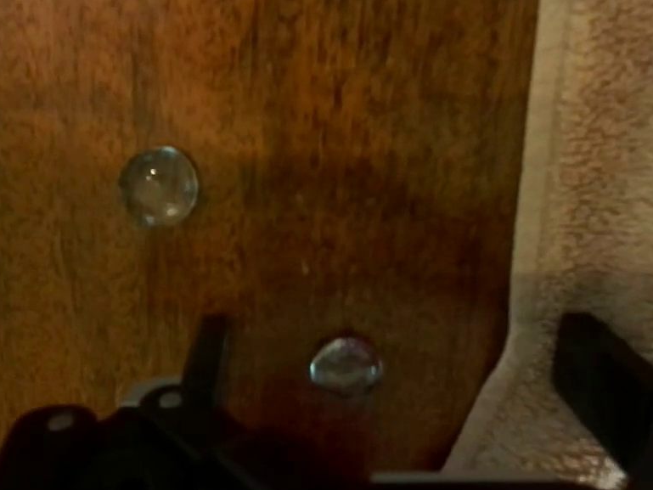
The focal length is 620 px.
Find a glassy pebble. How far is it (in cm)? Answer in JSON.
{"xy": [159, 179], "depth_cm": 15.1}
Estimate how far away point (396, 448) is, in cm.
17.6
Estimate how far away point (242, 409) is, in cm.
17.2
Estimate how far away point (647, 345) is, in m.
0.158
